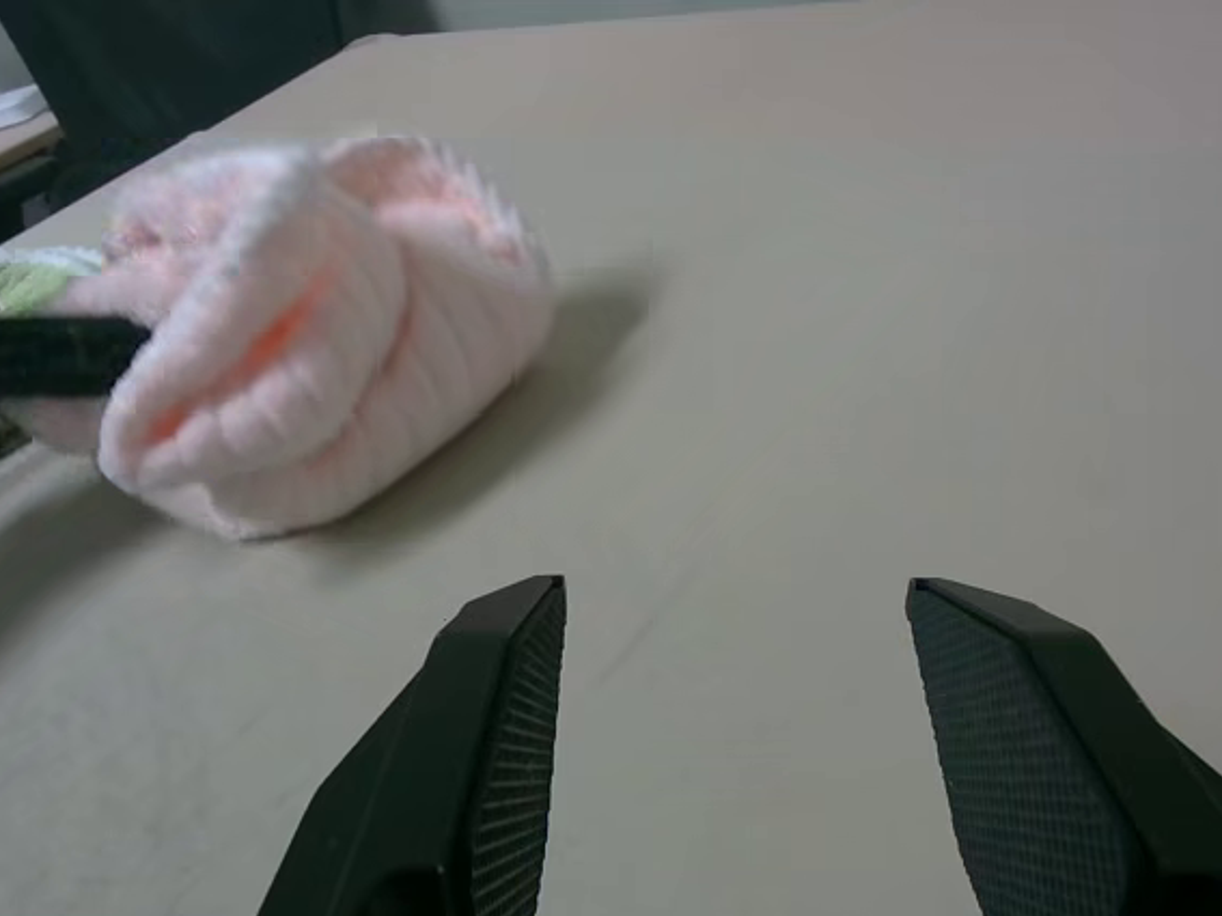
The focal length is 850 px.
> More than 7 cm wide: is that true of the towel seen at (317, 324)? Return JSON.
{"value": true}
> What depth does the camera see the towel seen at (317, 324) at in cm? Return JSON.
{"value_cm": 24.2}
